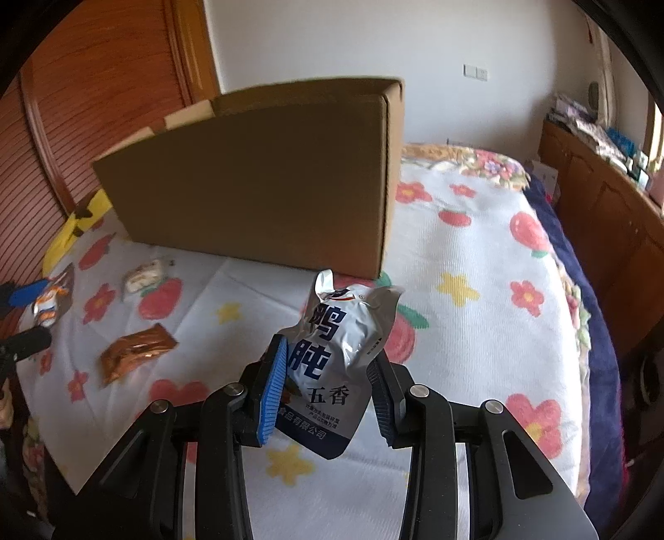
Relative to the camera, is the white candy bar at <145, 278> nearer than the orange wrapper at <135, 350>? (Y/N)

N

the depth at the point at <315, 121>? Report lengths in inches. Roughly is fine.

approximately 4 inches

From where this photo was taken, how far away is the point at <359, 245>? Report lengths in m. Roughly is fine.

approximately 0.16 meters

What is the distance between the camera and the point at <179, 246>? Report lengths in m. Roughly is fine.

approximately 0.22 meters

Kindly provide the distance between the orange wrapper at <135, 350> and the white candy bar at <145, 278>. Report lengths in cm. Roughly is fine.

approximately 8 centimeters

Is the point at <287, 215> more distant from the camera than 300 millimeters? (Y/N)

N

